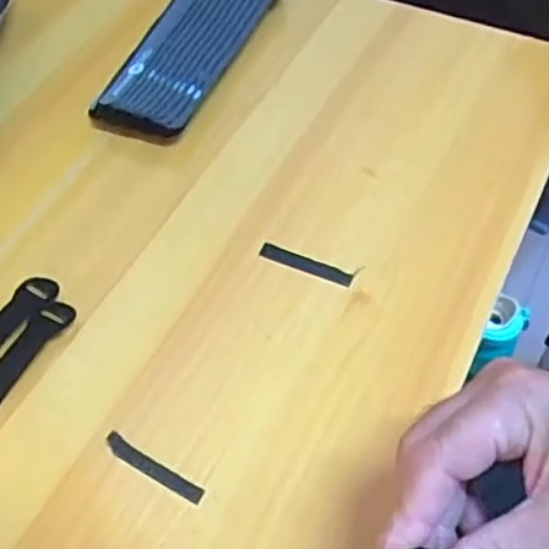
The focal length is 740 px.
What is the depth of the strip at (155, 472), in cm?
39.2
